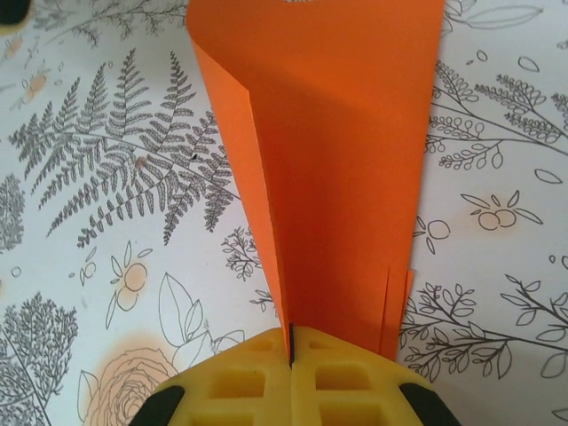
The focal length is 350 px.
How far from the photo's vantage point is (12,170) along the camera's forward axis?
0.597 feet

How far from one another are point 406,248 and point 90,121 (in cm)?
16.2

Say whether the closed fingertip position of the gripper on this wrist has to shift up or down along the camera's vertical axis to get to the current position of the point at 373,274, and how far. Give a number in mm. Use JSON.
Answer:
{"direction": "up", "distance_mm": 18}

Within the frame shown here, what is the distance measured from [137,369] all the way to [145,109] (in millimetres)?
111

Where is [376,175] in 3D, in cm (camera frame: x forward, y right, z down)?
(10.5, 2.7, -1.1)

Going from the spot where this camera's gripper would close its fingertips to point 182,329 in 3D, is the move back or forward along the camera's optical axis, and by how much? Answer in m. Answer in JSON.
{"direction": "forward", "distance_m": 0.021}

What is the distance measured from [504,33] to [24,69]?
259 millimetres

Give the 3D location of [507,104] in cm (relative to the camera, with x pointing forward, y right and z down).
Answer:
(10.1, 6.5, -3.2)

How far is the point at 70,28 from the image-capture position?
0.696 ft

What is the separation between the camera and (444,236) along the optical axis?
0.095 meters

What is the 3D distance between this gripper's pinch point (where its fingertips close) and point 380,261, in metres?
0.034

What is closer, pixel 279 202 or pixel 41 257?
pixel 279 202

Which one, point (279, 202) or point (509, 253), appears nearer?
point (509, 253)

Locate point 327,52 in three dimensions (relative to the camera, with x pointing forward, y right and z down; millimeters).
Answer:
(123, 15, -57)

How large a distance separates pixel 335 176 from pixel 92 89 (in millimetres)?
149

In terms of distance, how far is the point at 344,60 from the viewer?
12.0cm

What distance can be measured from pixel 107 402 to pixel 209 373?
7.3cm

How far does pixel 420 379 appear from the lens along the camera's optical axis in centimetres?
6.4

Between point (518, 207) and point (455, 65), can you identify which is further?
point (455, 65)

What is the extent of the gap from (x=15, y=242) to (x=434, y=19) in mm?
200

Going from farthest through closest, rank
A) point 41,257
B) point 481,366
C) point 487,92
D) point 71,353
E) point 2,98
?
point 2,98, point 41,257, point 71,353, point 487,92, point 481,366

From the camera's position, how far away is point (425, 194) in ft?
0.331

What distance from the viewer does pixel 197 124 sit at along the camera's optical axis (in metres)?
0.144

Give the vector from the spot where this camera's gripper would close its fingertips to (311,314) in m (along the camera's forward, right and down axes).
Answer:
(0.006, 0.006, -0.007)

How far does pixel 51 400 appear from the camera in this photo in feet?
0.405

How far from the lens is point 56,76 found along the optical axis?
0.199 m

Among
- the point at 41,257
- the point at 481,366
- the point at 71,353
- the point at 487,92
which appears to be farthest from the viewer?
the point at 41,257
